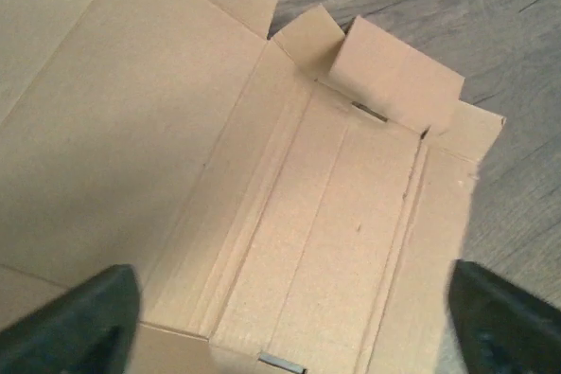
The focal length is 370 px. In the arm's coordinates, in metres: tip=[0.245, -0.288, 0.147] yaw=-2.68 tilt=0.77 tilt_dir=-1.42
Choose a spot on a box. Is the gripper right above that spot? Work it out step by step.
Box: pixel (282, 180)
Going straight down, the gripper lands at: (229, 272)
Error right in the image ≈ 0.032 m
Error up in the image ≈ 0.057 m
Image right, in the arm's axes = (cos(yaw), sin(yaw)) = (cos(-2.68), sin(-2.68)) = (-0.895, -0.445)
Image up, in the arm's axes = (-sin(yaw), cos(yaw)) = (0.445, -0.895)
Move = error right × image right + error up × image up = 0.032 × (-0.895, -0.445) + 0.057 × (0.445, -0.895) = (-0.003, -0.065) m
Goal = tip + move = (0.245, -0.288) + (-0.003, -0.065) = (0.242, -0.353) m
Length of the move = √((-0.003)² + (-0.065)²) = 0.065 m
Lined up (within 0.02 m)? 0.065 ≥ 0.02, so no
